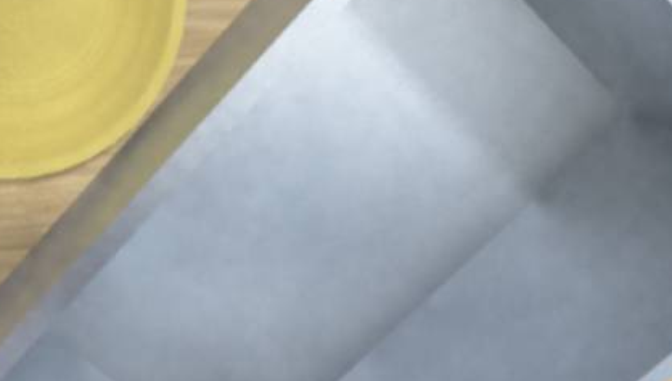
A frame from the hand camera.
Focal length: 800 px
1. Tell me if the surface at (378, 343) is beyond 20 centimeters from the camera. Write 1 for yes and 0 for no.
1
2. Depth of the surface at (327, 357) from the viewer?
Approximately 25.8 centimeters.
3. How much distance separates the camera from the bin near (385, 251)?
Approximately 25.0 centimeters.
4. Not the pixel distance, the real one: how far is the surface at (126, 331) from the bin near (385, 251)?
Approximately 8.5 centimeters.
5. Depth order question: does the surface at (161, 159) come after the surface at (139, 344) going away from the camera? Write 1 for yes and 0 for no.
0
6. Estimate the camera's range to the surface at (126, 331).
Approximately 24.5 centimeters.
